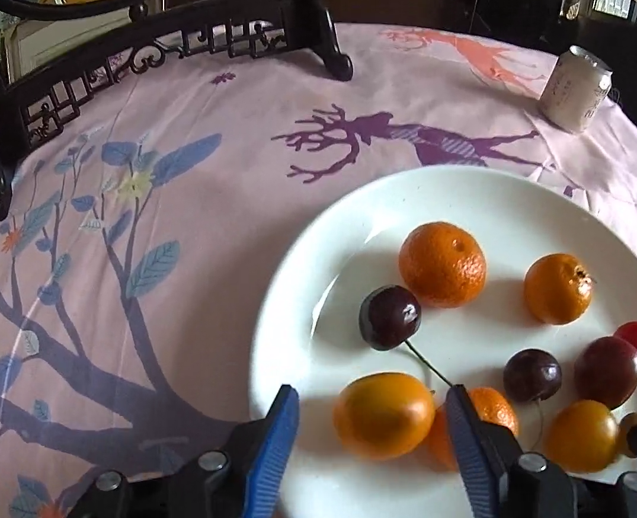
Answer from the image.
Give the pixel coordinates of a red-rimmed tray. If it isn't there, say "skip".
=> skip
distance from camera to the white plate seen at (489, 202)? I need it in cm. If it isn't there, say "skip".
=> Somewhere near 21.2 centimeters.
